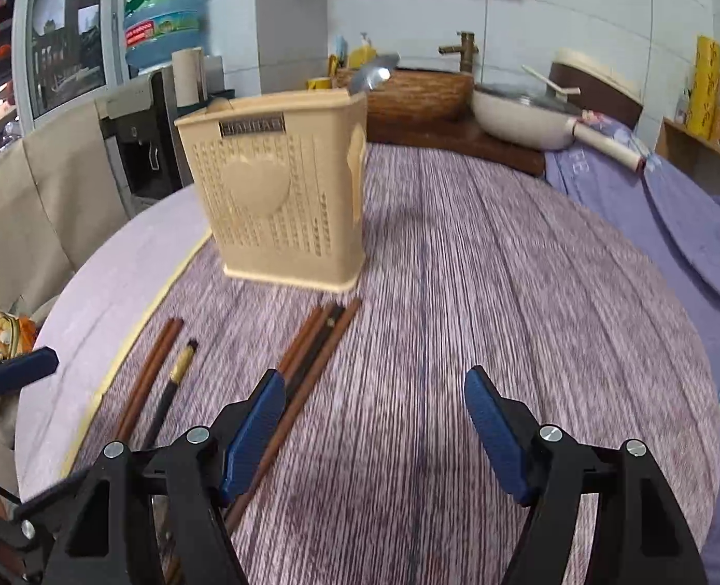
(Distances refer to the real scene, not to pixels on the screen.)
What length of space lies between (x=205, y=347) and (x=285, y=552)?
0.533 feet

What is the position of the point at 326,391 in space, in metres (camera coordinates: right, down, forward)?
(-0.022, 0.065, 0.201)

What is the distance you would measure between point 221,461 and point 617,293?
357 millimetres

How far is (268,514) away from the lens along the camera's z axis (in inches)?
5.50

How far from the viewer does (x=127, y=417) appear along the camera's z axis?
17.6cm

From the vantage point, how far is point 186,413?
0.185m

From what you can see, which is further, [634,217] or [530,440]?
[634,217]

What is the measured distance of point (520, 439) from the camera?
70mm

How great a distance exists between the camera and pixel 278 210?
0.745 ft

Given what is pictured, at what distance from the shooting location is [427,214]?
1.200 ft

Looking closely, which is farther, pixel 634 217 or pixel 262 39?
pixel 262 39

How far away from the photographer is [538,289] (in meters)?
0.262

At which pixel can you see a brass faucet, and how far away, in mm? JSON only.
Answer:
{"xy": [462, 48], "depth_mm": 735}

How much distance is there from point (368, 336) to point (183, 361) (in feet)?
0.476

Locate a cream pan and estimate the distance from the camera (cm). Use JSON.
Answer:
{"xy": [524, 115], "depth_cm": 53.4}

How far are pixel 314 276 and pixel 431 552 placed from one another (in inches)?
8.69

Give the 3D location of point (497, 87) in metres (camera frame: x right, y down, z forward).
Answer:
(0.329, -0.502, 0.606)

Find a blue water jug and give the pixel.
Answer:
(163, 6)

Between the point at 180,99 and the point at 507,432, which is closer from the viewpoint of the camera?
the point at 507,432

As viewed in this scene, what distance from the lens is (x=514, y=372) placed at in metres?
0.201
